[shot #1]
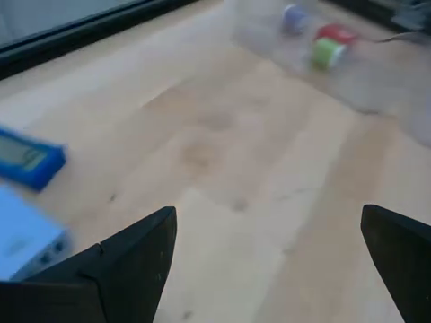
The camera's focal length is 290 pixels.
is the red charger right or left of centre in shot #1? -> right
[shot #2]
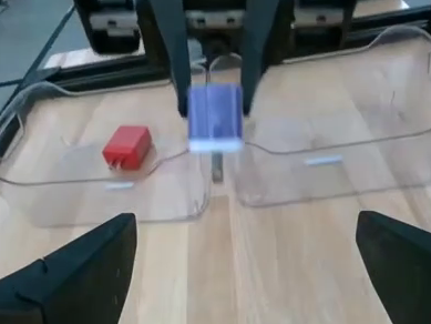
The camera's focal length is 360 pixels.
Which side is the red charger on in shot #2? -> left
